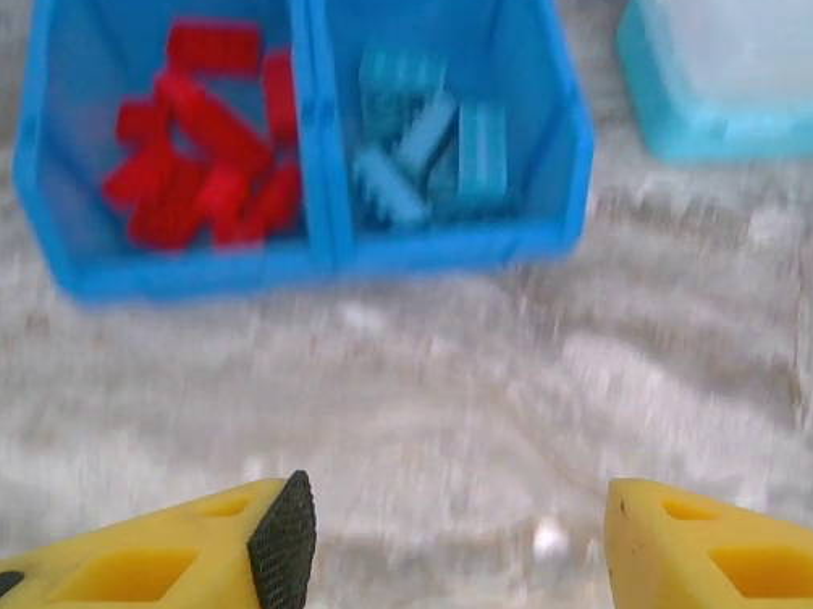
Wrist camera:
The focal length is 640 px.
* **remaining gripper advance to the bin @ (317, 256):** 26.6 cm
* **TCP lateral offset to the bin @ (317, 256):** left by 7.8 cm
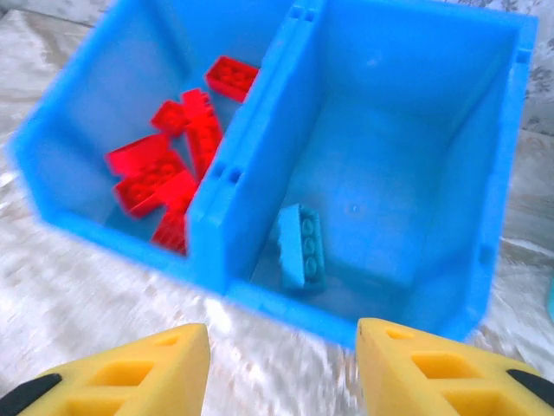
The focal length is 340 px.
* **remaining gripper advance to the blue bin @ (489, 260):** 7.2 cm
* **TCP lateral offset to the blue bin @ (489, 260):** right by 10.6 cm
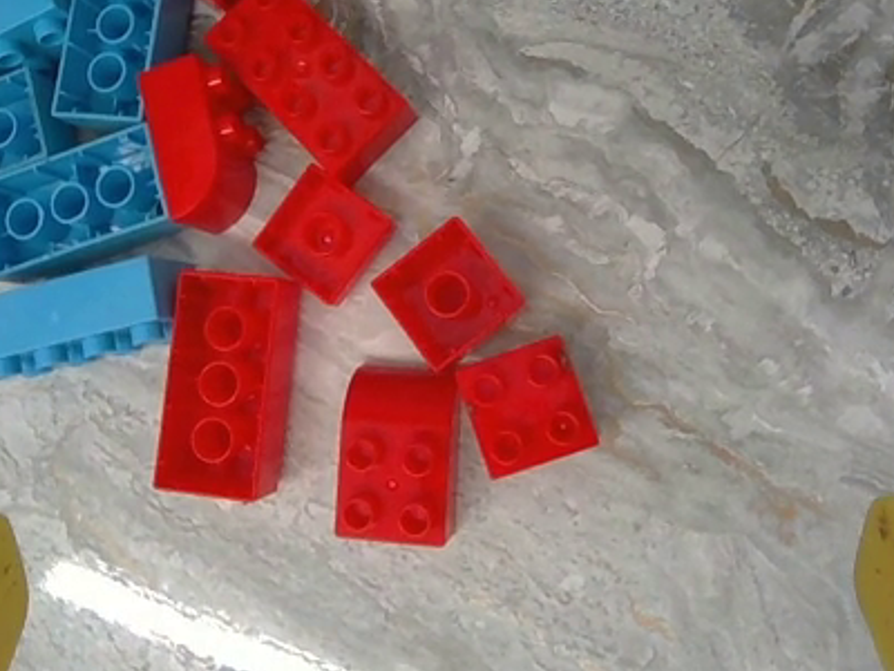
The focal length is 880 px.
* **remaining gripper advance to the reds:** 19.0 cm
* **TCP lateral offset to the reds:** left by 4.0 cm
